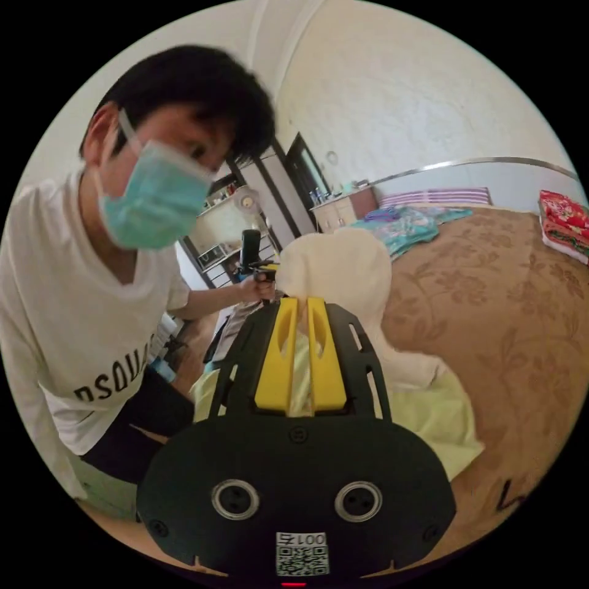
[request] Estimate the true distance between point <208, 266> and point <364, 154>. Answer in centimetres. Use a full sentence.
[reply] Between point <208, 266> and point <364, 154>, the distance is 409 cm.
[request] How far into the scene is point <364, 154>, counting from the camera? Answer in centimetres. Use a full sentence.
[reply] The distance from the camera to point <364, 154> is 164 cm.
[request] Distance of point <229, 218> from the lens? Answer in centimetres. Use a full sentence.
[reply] As far as I can tell, point <229, 218> is 386 cm from the camera.
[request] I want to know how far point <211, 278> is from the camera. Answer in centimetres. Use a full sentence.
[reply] The camera is separated from point <211, 278> by 418 cm.
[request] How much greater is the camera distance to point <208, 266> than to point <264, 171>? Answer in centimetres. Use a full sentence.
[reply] The camera's distance to point <208, 266> is greater than its distance to point <264, 171> by 65 cm.
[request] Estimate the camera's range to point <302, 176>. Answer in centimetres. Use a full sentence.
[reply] Point <302, 176> sits 339 cm from the camera.
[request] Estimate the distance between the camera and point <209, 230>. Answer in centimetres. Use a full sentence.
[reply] The photo places point <209, 230> at a depth of 386 cm.
